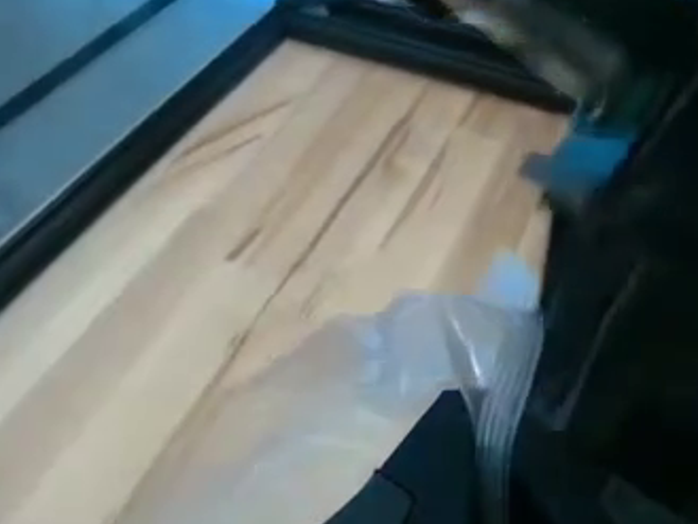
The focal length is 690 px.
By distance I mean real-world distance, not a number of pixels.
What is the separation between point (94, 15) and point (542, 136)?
2098mm

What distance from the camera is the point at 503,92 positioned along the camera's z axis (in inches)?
23.63

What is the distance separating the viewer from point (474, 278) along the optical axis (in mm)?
453

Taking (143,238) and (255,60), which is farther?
(255,60)

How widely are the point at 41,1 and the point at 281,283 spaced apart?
2.306 meters

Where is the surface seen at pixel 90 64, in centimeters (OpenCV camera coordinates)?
(-74.5, -56.8, 207.9)

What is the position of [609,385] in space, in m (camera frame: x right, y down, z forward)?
(0.039, 0.018, 0.099)

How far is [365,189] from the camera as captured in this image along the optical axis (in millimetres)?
514

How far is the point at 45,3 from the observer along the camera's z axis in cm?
235.2

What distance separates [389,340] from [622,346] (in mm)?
322

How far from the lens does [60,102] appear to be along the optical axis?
76.26 inches

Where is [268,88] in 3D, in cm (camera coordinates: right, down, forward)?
(-6.7, -14.7, 60.2)

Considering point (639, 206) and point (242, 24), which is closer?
point (639, 206)

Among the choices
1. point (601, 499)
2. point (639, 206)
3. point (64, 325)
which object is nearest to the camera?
point (601, 499)

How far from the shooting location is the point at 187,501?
1.128 feet

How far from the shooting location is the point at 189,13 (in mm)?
2330

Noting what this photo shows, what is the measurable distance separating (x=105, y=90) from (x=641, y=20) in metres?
2.078

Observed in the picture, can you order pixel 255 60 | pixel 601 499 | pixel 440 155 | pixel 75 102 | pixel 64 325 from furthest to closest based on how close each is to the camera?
pixel 75 102
pixel 255 60
pixel 440 155
pixel 64 325
pixel 601 499

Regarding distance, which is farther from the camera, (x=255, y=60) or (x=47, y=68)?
(x=47, y=68)

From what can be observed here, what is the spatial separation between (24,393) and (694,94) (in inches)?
15.30

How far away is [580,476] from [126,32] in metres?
2.378

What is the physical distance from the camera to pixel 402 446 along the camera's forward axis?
82 mm

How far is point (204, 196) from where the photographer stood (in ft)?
1.656
